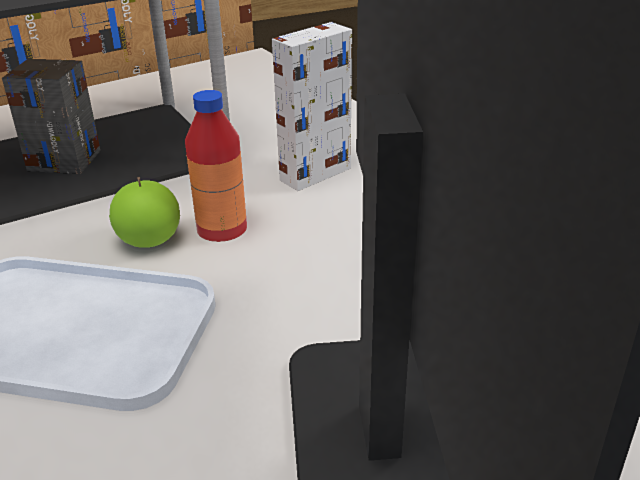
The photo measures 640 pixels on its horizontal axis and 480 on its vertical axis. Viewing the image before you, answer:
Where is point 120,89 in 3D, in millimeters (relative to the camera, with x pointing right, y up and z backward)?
(-329, 248, -1200)

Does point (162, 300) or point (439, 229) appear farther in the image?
point (162, 300)

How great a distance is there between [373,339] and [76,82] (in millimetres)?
609

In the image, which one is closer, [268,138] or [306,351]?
[306,351]

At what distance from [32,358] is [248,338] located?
19.5 centimetres

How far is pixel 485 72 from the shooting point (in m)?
0.287

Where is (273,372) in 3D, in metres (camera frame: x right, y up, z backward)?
(-0.041, -0.117, -0.644)

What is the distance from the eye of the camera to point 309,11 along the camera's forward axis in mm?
3918

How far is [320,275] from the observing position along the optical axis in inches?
30.03

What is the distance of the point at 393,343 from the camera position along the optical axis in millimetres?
486

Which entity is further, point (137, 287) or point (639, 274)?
point (137, 287)

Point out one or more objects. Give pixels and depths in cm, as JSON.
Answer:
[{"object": "bottle", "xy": [215, 170], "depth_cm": 76.9}]

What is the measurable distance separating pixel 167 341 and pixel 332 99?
1.212 feet

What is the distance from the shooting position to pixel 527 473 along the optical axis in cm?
26.7

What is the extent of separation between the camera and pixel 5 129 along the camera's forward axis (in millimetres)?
1078

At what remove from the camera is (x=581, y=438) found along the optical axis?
8.52 inches

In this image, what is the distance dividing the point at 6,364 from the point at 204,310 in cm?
18.2

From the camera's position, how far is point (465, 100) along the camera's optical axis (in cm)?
31.8
